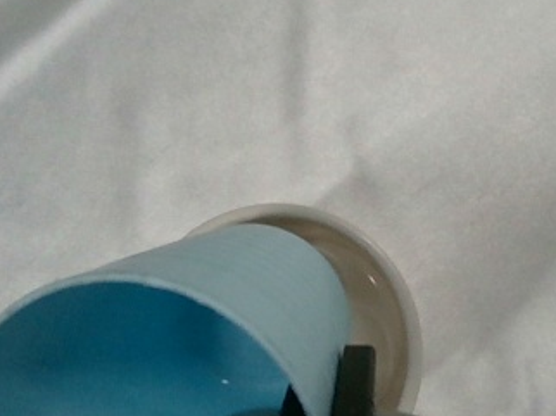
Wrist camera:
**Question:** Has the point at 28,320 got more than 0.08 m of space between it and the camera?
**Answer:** Yes

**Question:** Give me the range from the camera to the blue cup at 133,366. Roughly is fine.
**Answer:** Approximately 0.19 m.

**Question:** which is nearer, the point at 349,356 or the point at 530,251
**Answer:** Closer: the point at 349,356

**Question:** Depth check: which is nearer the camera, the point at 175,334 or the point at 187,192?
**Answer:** The nearer one is the point at 175,334.

